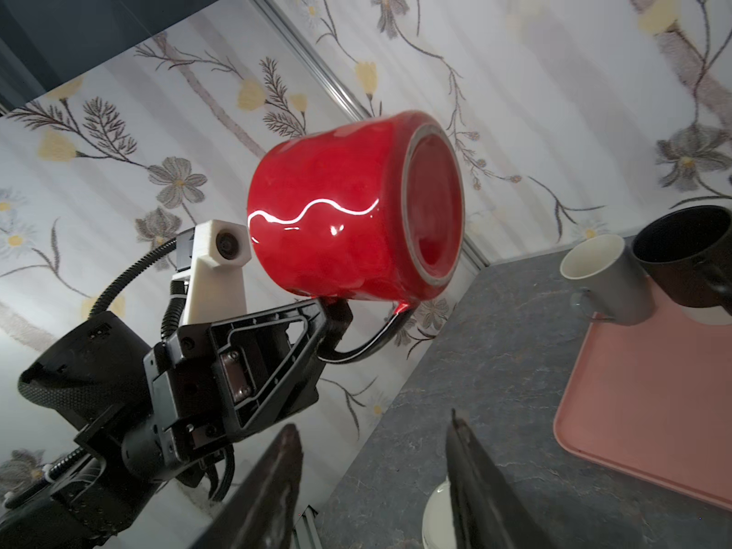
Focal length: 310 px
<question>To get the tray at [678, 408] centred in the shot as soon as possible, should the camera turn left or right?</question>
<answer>Right</answer>
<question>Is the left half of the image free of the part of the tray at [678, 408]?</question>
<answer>Yes</answer>
